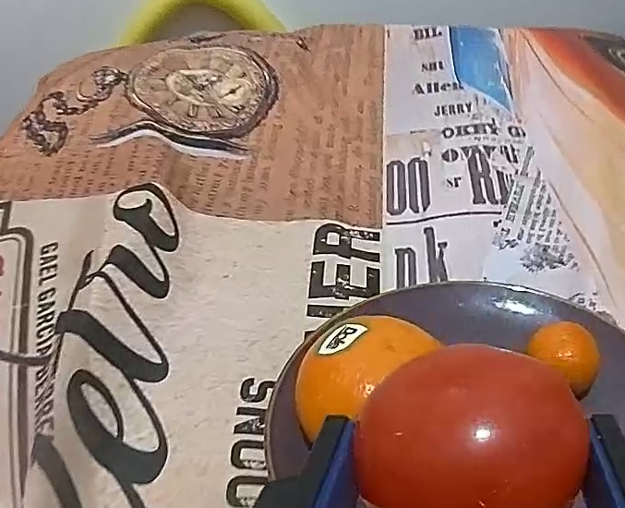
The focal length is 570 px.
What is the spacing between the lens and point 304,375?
0.709ft

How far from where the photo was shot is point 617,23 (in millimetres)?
1279

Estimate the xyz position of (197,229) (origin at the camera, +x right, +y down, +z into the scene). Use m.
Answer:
(-0.074, -0.016, 0.356)

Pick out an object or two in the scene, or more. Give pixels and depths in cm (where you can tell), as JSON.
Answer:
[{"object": "red tomato", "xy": [469, 453], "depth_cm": 9.4}, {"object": "printed tablecloth", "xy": [102, 280], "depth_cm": 29.1}, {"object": "small tangerine", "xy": [564, 355]}]

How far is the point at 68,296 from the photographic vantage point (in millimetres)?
306

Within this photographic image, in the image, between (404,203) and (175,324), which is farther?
(404,203)

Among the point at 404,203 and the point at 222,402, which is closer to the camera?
the point at 222,402

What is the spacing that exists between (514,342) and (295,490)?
21.1 centimetres

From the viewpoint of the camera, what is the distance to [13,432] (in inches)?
9.82

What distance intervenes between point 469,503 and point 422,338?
130mm

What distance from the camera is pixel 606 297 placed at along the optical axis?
0.951 feet

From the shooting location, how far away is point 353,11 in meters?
1.205

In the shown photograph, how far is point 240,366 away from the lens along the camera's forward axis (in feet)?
0.927

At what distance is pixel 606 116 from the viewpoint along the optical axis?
1.326ft

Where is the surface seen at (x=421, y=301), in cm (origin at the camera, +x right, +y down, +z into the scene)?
(5.7, 2.5, 29.6)

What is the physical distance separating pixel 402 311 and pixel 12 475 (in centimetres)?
21.9

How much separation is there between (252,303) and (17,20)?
1.127 metres

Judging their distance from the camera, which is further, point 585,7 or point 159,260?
point 585,7
